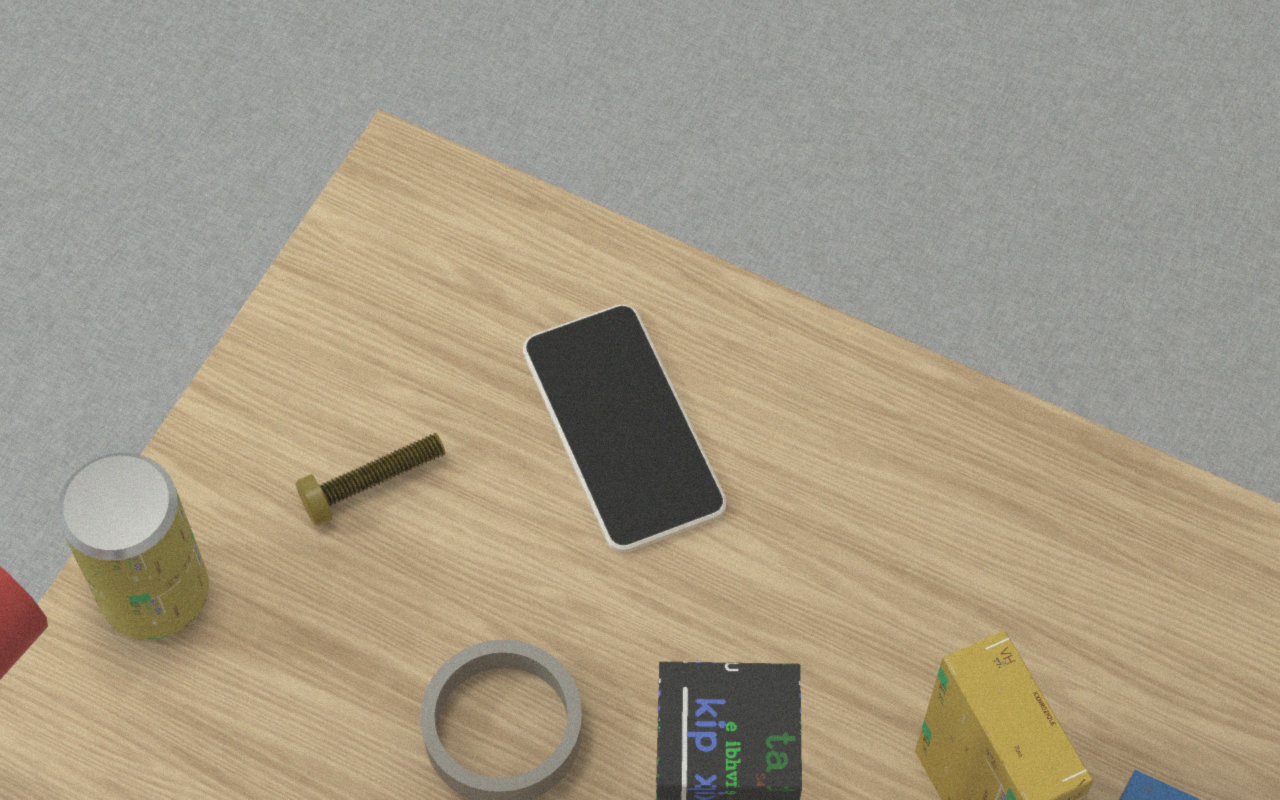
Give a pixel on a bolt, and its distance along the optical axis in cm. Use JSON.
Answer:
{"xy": [364, 477], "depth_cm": 145.7}

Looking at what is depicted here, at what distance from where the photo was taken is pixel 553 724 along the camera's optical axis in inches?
55.28

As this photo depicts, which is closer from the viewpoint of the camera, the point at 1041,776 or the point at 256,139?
the point at 1041,776

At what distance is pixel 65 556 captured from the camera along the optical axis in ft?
8.112

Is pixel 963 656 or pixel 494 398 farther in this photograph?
pixel 494 398

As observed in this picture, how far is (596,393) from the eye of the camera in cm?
149.8

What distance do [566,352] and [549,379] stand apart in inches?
0.86

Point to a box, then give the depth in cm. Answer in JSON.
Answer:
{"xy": [729, 731], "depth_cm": 119.0}

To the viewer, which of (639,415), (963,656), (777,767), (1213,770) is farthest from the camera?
(639,415)

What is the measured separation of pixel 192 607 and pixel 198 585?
0.049ft

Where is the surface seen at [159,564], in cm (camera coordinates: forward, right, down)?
(134.8, -26.8, 9.2)

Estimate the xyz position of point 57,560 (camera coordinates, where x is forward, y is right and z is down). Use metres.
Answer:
(2.470, -0.595, 0.164)

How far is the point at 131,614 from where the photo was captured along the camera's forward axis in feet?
4.561

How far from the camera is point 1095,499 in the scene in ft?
4.835

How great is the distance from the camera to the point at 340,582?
144.6cm

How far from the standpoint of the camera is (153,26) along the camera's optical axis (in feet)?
9.155

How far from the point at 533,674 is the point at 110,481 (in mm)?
270

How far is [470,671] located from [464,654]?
0.055ft

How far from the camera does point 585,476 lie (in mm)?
1471
